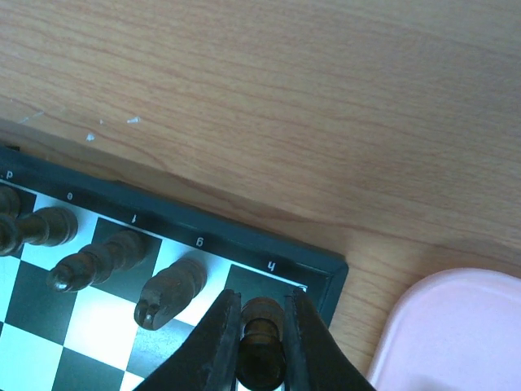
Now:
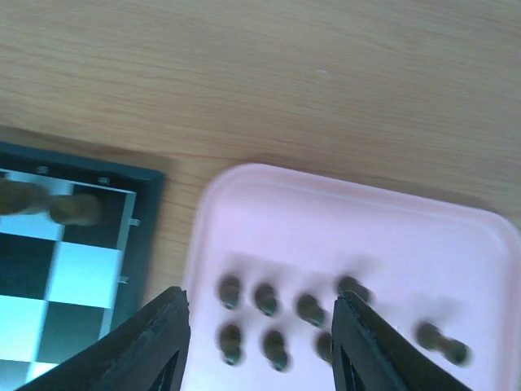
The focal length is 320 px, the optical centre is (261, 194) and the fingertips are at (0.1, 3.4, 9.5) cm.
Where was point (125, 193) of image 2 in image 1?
[293, 285]
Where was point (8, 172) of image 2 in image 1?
[162, 239]
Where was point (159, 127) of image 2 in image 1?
[341, 190]
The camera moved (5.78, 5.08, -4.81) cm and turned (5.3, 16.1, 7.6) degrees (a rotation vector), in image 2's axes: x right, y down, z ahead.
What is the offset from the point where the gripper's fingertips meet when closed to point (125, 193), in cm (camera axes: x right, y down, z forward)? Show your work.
Same point in image 1: (293, 285)
Lens distortion: small
Corrected for the turn = (293, 285) rotated by (-5.3, -16.1, -7.6) degrees = (217, 320)
Shift in y = 320 − 193 = 127 px
Pixels from centre = 320 − 194 = 126 px
Depth = (focal length × move down − pixels from centre × move ahead) ÷ shift = (320 × 5.08 − 126 × (-4.81)) ÷ 127 = (1625.6 − (-606.06)) ÷ 127 = 2231.66 ÷ 127 = 17.6 cm
Right of the camera = (x − centre x) × depth ÷ focal length = (125 − 261) × 17.6 ÷ 320 = -7.5 cm
Down from the camera = (y − centre y) × depth ÷ focal length = (193 − 194) × 17.6 ÷ 320 = -0.1 cm
Offset = (right, down, depth) − fingertips = (-7.5, -0.1, 17.6) − (0.1, 3.4, 9.5) = (-7.6, -3.5, 8.1) cm
Between the fingers? no
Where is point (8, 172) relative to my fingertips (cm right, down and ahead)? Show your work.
Same point in image 1: (162, 239)
Lens distortion: small
Corrected for the turn = (162, 239) rotated by (-5.3, -16.1, -7.6) degrees = (58, 300)
Shift in y = 300 − 172 = 128 px
Pixels from centre = 300 − 194 = 106 px
Depth = (focal length × move down − pixels from centre × move ahead) ÷ shift = (320 × 5.08 − 106 × (-4.81)) ÷ 128 = (1625.6 − (-509.86)) ÷ 128 = 2135.46 ÷ 128 = 16.7 cm
Right of the camera ≈ -13.4 cm
Down from the camera ≈ -1.2 cm
Offset = (right, down, depth) − fingertips = (-13.4, -1.2, 16.7) − (0.1, 3.4, 9.5) = (-13.5, -4.6, 7.2) cm
Between the fingers? no
